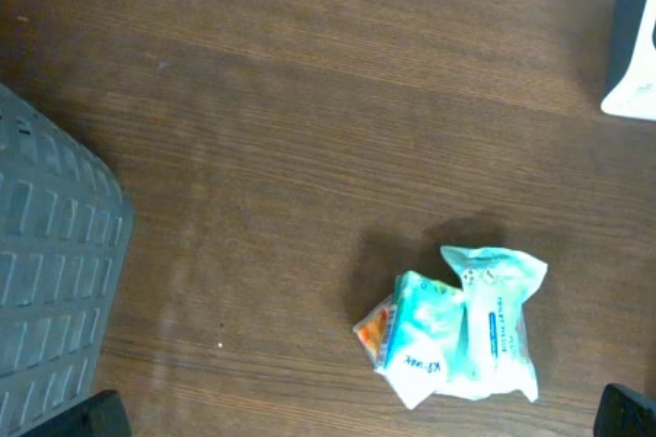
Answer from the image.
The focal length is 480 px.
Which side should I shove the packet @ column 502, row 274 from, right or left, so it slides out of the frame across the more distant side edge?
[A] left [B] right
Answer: B
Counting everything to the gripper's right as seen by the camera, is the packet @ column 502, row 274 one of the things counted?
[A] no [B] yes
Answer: B
